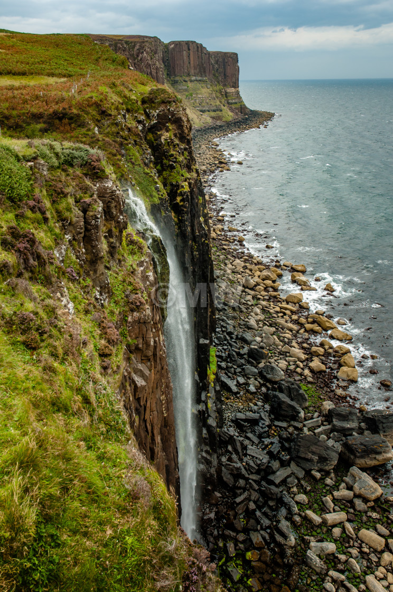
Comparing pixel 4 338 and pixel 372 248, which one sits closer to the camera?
pixel 4 338

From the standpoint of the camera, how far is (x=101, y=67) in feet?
113

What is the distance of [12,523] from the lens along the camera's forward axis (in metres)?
5.30

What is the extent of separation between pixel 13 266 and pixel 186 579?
8.36 m

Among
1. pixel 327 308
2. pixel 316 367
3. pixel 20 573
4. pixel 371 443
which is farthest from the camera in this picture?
pixel 327 308

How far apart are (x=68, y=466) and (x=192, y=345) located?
1574cm

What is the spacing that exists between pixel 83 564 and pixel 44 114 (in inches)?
877

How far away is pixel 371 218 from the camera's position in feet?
198

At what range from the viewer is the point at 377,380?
30.5 metres

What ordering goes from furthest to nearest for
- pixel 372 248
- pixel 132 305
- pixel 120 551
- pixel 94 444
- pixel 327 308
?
pixel 372 248, pixel 327 308, pixel 132 305, pixel 94 444, pixel 120 551

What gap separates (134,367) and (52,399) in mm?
5524

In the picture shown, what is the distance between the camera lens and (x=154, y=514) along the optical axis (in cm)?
759

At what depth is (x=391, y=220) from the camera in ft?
192

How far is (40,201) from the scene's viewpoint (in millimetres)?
11320

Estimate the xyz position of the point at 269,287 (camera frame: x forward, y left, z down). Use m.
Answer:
(42.94, -9.00, -1.01)

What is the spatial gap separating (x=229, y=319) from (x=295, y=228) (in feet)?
100

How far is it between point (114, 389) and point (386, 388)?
27.3 meters

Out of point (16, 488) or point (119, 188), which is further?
point (119, 188)

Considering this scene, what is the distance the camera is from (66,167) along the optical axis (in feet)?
45.1

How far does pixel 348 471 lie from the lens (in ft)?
73.7

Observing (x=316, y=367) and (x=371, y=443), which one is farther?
(x=316, y=367)

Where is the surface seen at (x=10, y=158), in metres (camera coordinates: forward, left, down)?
(11.48, 6.15, -4.56)

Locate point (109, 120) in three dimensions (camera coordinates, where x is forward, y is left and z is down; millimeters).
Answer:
(21672, 5434, -10983)
